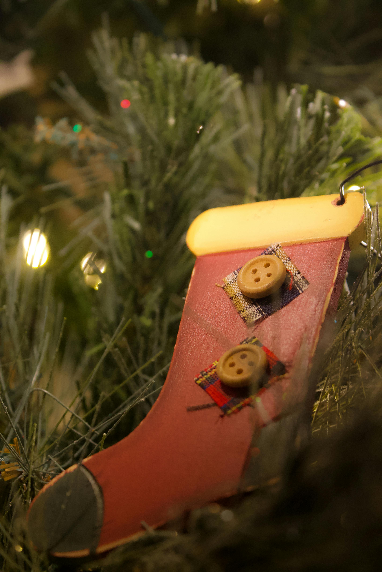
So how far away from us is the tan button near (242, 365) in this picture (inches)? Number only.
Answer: 4.6
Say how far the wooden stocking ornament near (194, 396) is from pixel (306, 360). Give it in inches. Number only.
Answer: 1.1
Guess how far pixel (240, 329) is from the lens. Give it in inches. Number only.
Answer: 5.0
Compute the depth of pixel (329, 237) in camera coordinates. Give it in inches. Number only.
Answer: 5.0
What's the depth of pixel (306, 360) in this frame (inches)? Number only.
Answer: 4.4
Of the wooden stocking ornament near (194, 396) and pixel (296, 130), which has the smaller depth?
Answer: wooden stocking ornament near (194, 396)
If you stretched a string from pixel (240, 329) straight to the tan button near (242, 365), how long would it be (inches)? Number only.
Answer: 0.5
